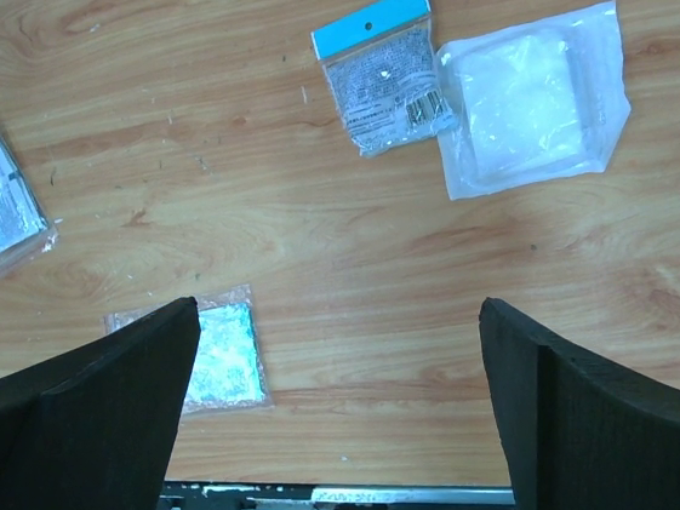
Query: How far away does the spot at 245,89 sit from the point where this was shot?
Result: Depth: 0.361 m.
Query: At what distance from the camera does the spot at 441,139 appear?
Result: Looks like 0.317 m.
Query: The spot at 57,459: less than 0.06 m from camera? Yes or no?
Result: No
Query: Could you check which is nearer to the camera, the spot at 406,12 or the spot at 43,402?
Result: The spot at 43,402, by the look of it.
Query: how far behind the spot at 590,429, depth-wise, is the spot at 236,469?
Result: Depth difference is 0.311 m.
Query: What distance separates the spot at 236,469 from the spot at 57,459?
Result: I get 0.333 m.
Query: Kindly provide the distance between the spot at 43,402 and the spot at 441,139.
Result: It comes to 0.277 m.
